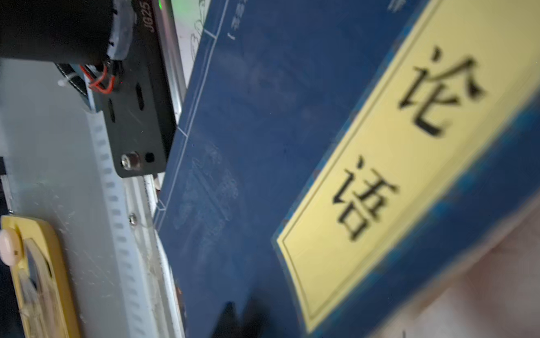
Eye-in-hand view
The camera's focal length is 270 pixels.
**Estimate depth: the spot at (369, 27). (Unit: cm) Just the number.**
6.4

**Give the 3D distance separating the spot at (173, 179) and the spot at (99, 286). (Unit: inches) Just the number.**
8.1

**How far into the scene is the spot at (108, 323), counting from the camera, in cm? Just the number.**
27.9

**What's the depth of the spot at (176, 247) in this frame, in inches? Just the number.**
6.2

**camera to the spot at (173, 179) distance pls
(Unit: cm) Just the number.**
14.9

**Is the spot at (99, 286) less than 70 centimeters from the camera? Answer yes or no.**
yes

